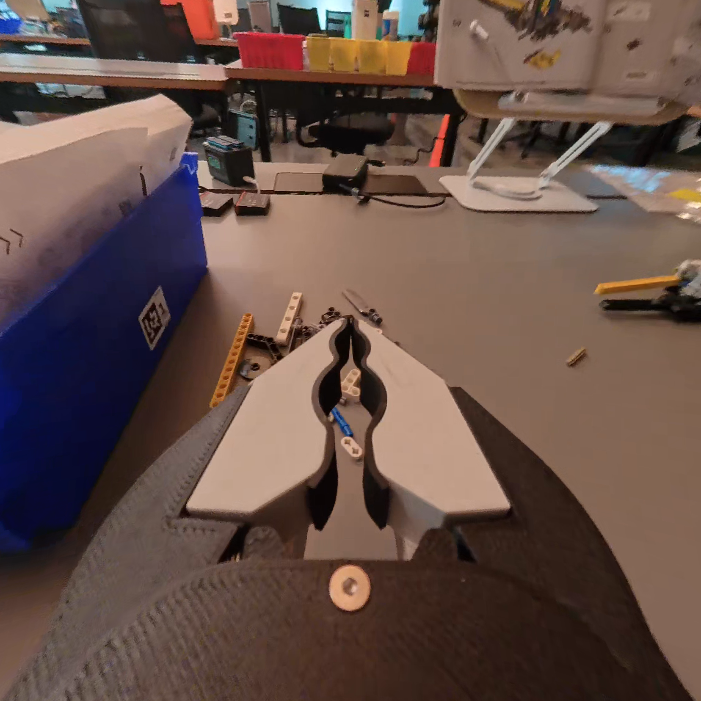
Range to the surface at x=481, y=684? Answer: 0.041 m
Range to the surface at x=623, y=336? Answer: 0.302 m
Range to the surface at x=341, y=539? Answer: 0.170 m
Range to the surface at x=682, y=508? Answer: 0.187 m
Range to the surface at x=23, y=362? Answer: 0.131 m
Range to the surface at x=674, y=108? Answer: 0.448 m
